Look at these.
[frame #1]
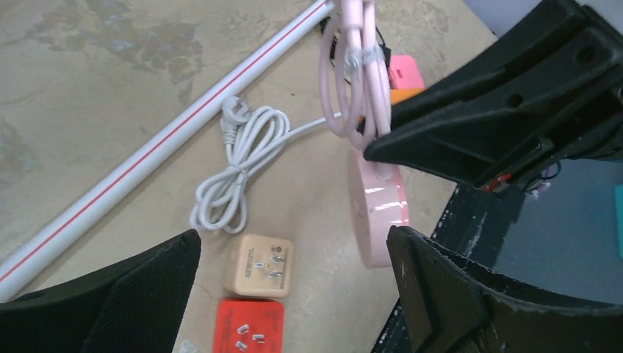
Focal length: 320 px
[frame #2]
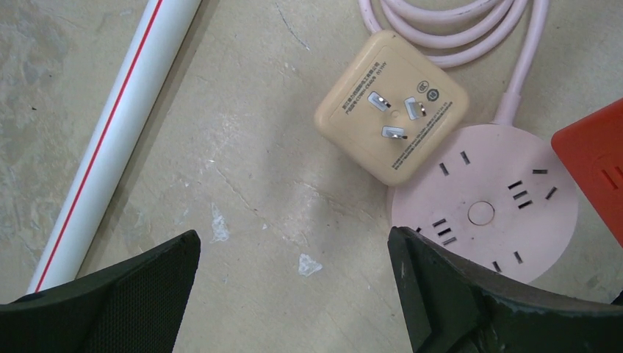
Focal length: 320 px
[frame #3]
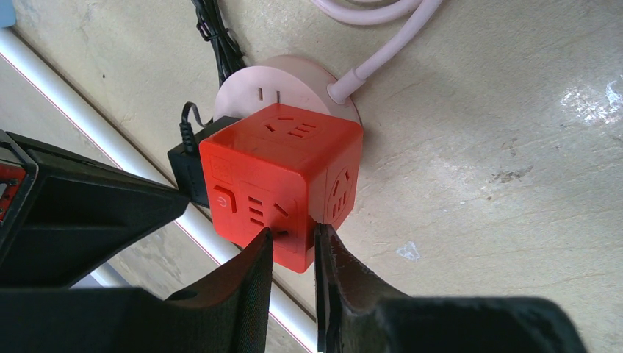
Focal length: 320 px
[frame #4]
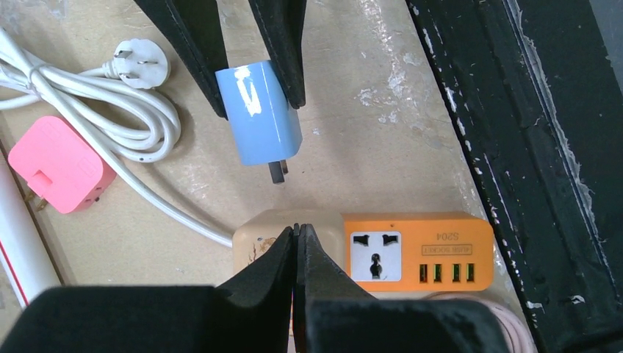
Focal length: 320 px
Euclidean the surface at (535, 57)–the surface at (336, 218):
18.6cm
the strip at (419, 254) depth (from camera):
21.0cm
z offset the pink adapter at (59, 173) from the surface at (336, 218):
4.8cm
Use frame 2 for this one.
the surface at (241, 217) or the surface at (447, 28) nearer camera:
the surface at (447, 28)
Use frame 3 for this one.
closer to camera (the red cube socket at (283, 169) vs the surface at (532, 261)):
the red cube socket at (283, 169)
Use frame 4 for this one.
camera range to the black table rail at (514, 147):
23.0cm
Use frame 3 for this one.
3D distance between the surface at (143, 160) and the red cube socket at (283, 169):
26.3cm
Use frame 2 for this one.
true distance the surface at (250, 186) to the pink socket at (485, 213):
15.0cm
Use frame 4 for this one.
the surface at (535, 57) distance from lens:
22.3cm
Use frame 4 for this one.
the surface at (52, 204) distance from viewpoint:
23.5cm
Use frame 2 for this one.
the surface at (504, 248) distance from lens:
17.9cm
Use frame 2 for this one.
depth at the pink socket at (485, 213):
17.7cm
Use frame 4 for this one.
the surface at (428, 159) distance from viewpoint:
23.7cm
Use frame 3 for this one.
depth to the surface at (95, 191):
13.6cm
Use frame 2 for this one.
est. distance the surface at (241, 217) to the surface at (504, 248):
16.9cm
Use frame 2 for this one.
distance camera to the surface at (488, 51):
18.5cm
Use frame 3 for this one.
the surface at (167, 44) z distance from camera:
24.7cm
